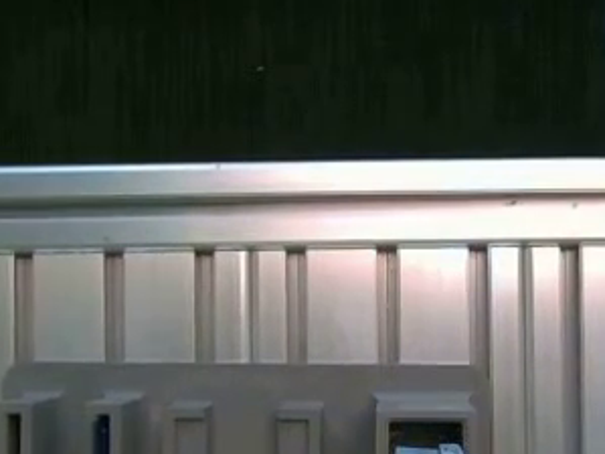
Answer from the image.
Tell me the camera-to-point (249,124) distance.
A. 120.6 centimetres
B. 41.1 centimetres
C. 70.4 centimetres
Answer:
A. 120.6 centimetres
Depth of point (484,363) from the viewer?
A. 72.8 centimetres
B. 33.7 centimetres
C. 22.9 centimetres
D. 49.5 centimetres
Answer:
B. 33.7 centimetres
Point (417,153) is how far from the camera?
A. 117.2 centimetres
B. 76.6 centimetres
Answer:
A. 117.2 centimetres
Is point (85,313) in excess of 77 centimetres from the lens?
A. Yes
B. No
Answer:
B. No
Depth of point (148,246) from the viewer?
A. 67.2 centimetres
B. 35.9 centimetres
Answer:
B. 35.9 centimetres
